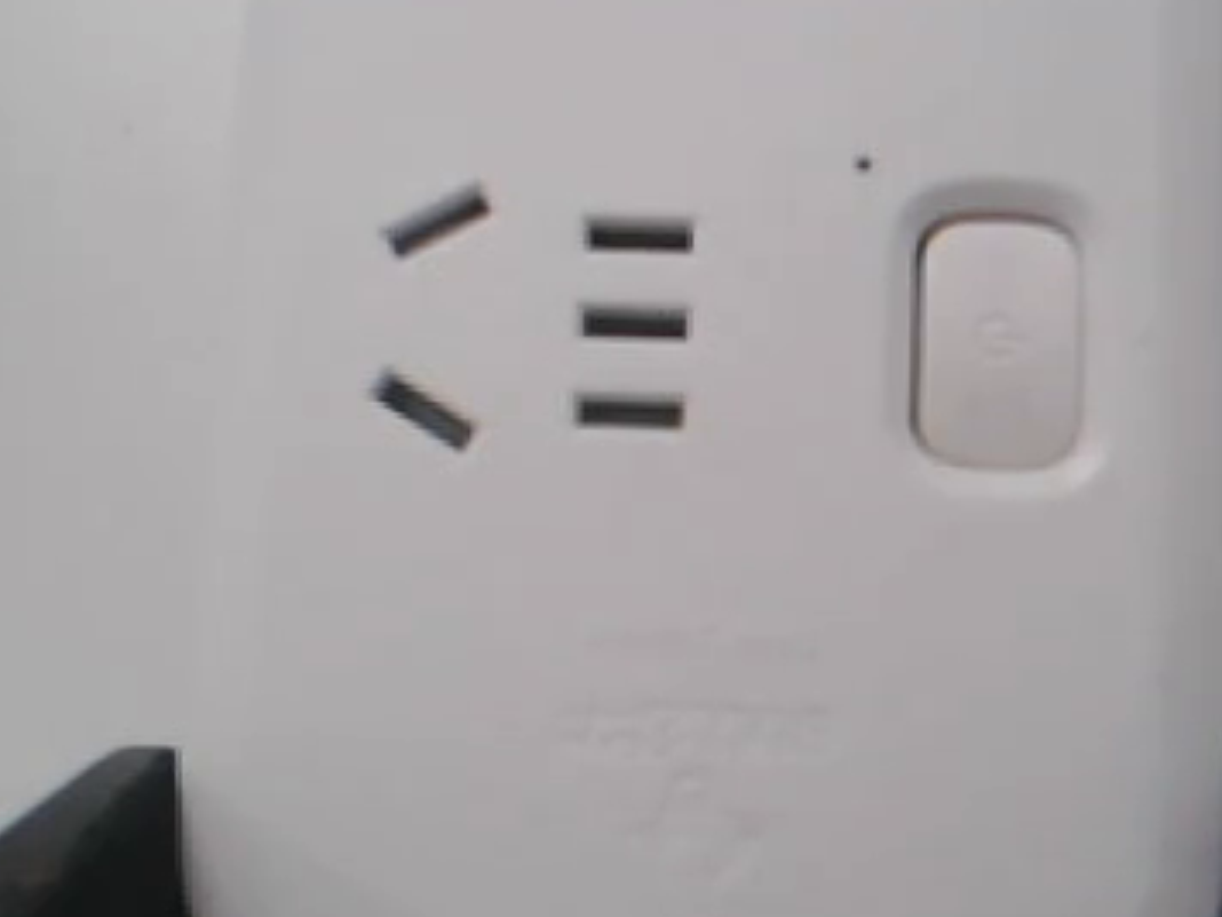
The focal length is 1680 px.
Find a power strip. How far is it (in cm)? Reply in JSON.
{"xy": [712, 692], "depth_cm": 10.9}
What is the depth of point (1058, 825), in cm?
10.7
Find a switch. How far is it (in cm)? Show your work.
Position in the image: (1004, 279)
Edges: (997, 221), (997, 468)
Span in the image = 468 - 221 = 247 px
Real span: about 1.7 cm
Depth = focal length * real span / span in the image = 1680 * 1.7 / 247 = 11.6 cm
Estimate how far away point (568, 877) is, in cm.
10.7
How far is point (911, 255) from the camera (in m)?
0.114
